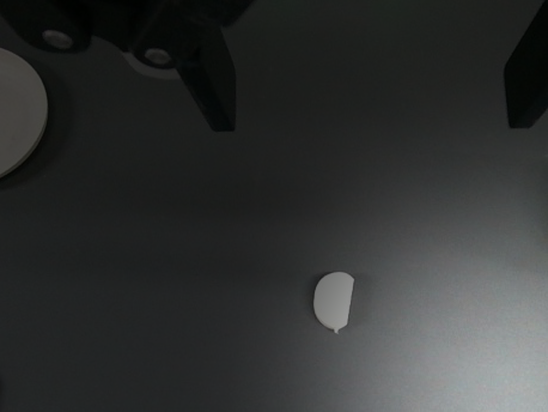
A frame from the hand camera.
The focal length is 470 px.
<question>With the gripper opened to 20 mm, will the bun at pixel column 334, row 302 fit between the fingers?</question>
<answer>Nope</answer>
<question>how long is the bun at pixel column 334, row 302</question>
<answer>~66 mm</answer>
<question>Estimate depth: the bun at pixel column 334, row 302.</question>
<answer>~522 mm</answer>
